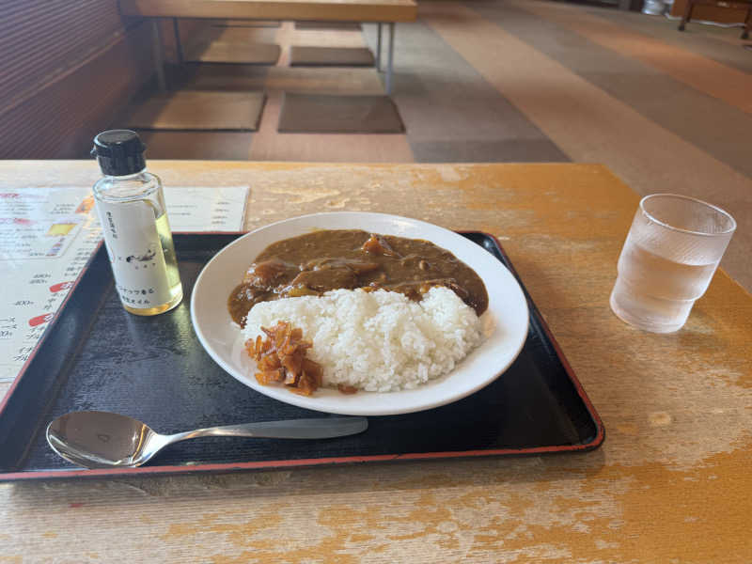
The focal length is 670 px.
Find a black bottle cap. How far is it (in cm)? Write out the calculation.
Location: (119, 152)
Opposite edges: (94, 144), (145, 161)
Apparent size = √((145 − 94)² + (161 − 144)²) = 54 px
Real size ≈ 3.4 cm
Distance = focal length × real size / apparent size = 670 × 3.4 / 54 = 42.2 cm
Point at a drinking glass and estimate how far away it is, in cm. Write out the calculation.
Location: (668, 260)
Opposite edges: (634, 326), (700, 200)
Apparent size = √((700 − 634)² + (326 − 200)²) = 142 px
Real size ≈ 10.6 cm
Distance = focal length × real size / apparent size = 670 × 10.6 / 142 = 50.0 cm
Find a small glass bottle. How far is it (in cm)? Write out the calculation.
Location: (134, 226)
Opposite edges: (112, 130), (155, 314)
Apparent size = √((155 − 112)² + (314 − 130)²) = 189 px
Real size ≈ 13.3 cm
Distance = focal length × real size / apparent size = 670 × 13.3 / 189 = 47.1 cm
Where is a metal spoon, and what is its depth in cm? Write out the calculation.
Location: (143, 442)
Opposite edges: (50, 442), (366, 425)
Apparent size = √((366 − 50)² + (442 − 425)²) = 316 px
Real size ≈ 18.6 cm
Distance = focal length × real size / apparent size = 670 × 18.6 / 316 = 39.4 cm
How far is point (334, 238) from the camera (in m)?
0.56
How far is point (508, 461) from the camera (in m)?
0.40
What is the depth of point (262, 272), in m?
0.51
